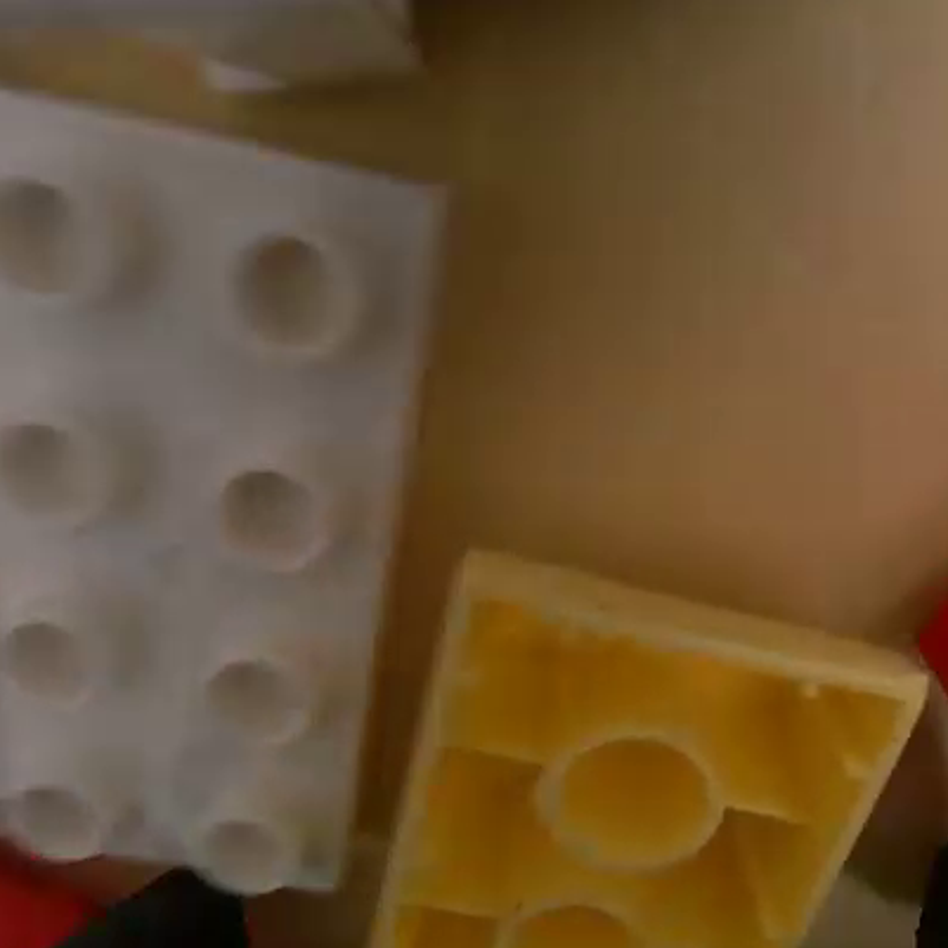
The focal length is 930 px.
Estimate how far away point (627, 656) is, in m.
0.075
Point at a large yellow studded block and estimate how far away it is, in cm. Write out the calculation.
Position in the image: (646, 776)
Edge pixels: (404, 806), (815, 905)
Size in the image = √((815 − 404)² + (905 − 806)²) = 423 px
Physical size ≈ 3.5 cm
Distance = focal length × physical size / size in the image = 930 × 3.5 / 423 = 7.7 cm
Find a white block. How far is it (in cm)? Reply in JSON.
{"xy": [199, 308], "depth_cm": 6.4}
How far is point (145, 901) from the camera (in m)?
0.079
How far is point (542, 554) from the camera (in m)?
0.082
